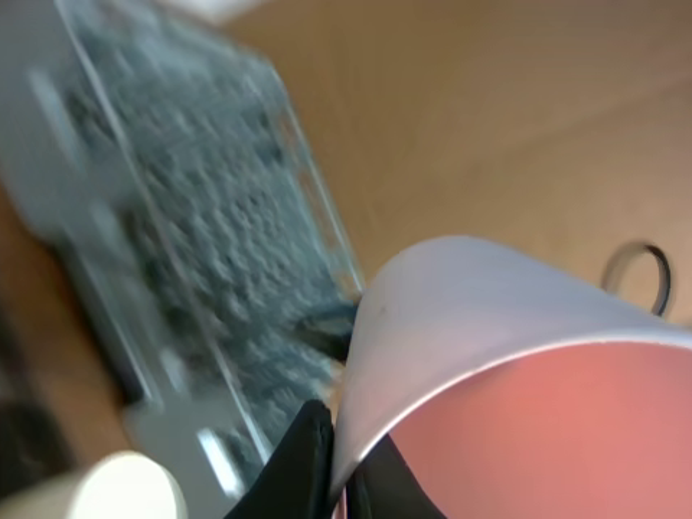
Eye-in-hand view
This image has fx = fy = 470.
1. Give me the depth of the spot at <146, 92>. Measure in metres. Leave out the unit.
0.383
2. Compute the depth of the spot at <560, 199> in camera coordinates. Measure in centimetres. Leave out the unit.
81.7
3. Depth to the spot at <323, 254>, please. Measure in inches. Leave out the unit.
29.1
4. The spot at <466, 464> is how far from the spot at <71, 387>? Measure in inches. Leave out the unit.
12.4
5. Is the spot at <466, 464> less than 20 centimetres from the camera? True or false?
True
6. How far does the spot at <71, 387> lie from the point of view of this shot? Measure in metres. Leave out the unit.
0.333
